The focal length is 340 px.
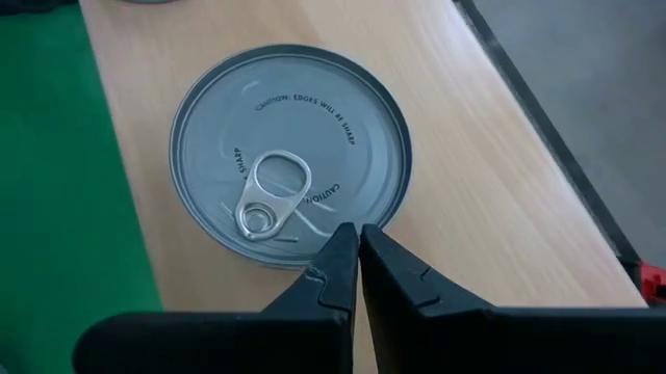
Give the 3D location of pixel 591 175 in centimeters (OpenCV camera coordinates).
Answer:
(106.0, -3.6, 136.2)

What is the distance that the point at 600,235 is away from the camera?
0.523ft

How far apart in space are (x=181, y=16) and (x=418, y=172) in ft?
0.46

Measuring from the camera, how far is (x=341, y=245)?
8.8 centimetres

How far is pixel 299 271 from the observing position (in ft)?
0.44

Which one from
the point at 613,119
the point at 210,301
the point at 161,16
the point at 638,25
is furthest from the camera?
the point at 638,25

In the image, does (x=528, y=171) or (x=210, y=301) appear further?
(x=528, y=171)

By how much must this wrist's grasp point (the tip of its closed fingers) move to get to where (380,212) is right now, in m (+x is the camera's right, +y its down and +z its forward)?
(0.009, -0.007, 0.028)

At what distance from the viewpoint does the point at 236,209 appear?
13.0 centimetres

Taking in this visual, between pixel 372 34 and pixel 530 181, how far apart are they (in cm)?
11.0

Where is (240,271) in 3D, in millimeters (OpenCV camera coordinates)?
(-35, 34, 132)

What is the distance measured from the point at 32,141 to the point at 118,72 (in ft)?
0.66

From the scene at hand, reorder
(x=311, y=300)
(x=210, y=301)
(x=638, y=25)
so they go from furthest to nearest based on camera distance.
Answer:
(x=638, y=25), (x=210, y=301), (x=311, y=300)

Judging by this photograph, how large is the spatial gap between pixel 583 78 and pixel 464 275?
1836 millimetres

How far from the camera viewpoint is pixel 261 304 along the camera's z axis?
0.13 meters

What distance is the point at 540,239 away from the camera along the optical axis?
0.15m

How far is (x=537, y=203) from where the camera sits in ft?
0.53

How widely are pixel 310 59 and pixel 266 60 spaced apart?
18mm

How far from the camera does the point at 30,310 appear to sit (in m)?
0.24

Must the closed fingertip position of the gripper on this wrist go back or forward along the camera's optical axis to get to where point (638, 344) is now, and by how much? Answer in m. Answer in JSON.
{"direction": "back", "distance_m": 0.074}

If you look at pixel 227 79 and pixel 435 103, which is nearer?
pixel 227 79

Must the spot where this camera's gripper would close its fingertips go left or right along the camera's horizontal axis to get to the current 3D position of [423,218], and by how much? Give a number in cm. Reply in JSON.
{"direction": "right", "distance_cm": 3.0}

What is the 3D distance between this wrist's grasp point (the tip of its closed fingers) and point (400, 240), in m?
0.04

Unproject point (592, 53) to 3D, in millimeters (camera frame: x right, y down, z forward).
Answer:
(1238, -619, 1584)

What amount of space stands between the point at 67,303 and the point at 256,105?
228mm

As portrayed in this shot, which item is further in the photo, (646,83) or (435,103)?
(646,83)

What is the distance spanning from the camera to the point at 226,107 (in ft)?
0.45
